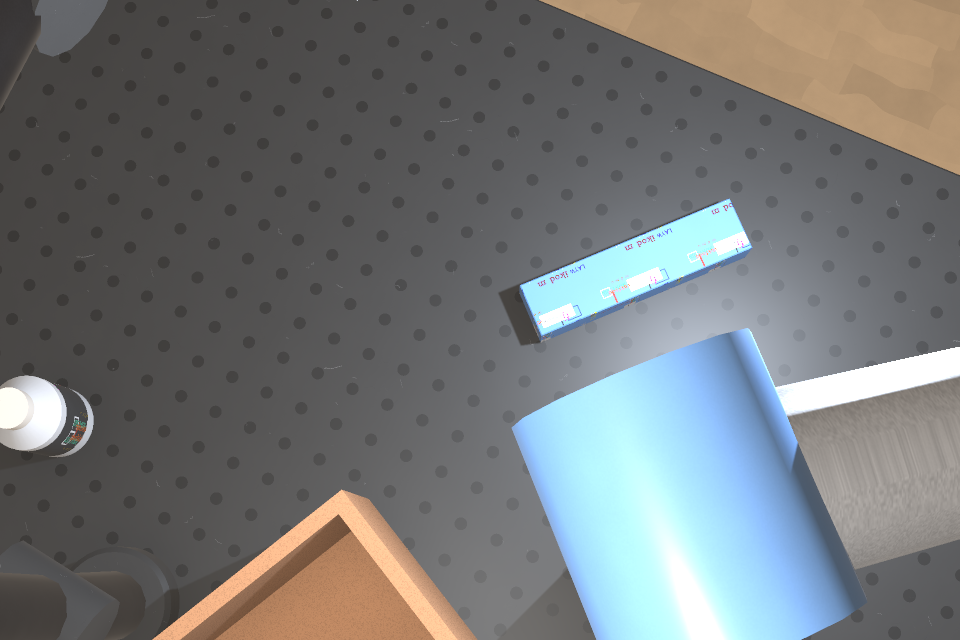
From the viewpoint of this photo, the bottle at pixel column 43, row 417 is 1029 mm away.
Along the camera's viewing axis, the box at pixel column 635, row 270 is 1089 mm out.
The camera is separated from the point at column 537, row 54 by 1160 mm.
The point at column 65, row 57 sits 1171 mm from the camera.
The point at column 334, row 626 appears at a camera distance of 1086 mm.
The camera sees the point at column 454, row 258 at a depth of 1134 mm.
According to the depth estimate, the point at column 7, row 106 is 1166 mm from the camera.
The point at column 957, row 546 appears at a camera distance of 1085 mm.
